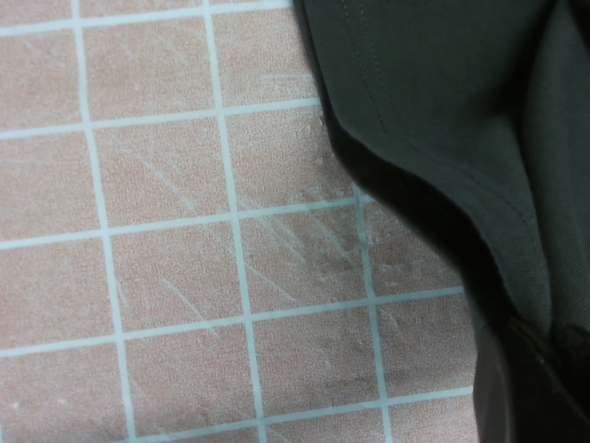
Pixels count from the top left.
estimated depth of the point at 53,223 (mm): 214
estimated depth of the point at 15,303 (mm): 213
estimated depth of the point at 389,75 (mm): 211
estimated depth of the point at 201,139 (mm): 215
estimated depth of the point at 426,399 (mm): 217
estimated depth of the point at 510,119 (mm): 211
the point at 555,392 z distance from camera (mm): 88
